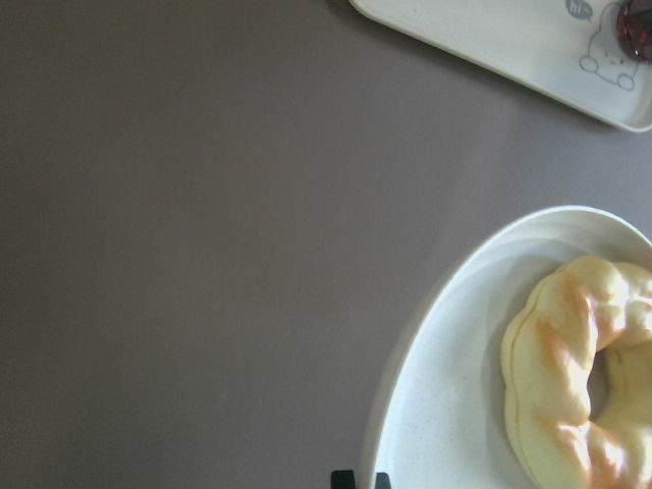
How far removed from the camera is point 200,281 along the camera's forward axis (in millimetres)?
269

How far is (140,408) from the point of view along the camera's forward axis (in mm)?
254

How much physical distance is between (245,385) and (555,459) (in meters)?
0.164

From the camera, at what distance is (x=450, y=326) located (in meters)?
0.189

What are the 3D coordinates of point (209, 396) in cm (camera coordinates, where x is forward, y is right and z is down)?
(26.7, -6.6, 8.4)

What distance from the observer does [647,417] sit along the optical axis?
18.9 cm

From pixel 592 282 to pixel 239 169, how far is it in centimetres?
19.2

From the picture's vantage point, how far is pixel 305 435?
0.929ft

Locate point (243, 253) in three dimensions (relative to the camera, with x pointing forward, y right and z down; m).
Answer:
(0.279, -0.049, 0.003)

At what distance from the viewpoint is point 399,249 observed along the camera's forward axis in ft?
1.032

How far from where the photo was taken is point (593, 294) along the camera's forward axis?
19.1 centimetres

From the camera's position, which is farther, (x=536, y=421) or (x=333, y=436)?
(x=333, y=436)

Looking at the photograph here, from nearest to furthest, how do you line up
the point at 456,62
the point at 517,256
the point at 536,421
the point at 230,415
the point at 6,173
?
1. the point at 536,421
2. the point at 517,256
3. the point at 6,173
4. the point at 230,415
5. the point at 456,62

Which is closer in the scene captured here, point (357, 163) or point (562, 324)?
point (562, 324)

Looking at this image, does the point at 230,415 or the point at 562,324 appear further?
the point at 230,415

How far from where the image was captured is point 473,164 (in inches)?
13.51

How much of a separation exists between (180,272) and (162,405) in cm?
7.3

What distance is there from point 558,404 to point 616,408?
36 millimetres

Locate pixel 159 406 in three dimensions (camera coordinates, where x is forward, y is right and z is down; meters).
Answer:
(0.258, -0.091, 0.087)

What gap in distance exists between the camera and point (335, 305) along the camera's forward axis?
0.296 meters

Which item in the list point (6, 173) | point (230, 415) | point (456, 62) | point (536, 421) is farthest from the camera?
point (456, 62)

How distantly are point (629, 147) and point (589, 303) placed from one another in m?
0.293

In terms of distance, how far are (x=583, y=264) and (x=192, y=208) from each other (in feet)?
0.655
